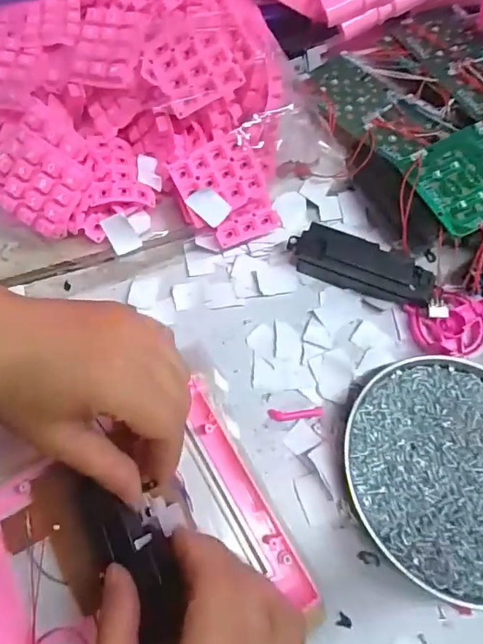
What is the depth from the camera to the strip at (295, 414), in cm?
33.5
